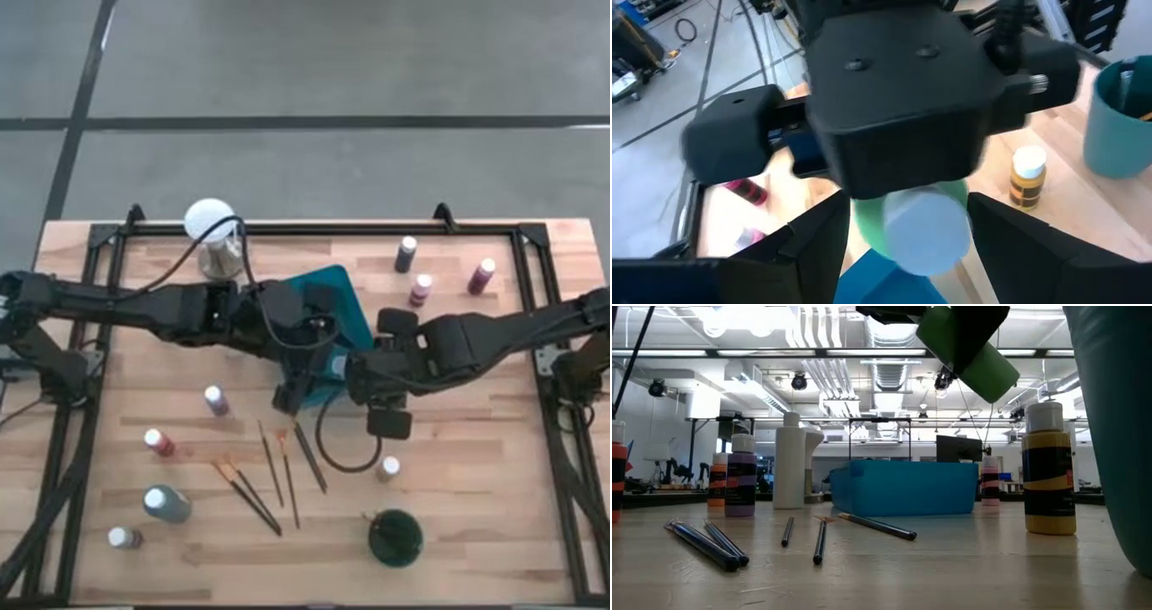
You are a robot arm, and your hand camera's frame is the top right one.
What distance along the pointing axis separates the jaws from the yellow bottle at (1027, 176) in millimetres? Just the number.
152
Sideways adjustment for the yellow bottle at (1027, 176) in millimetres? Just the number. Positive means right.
132
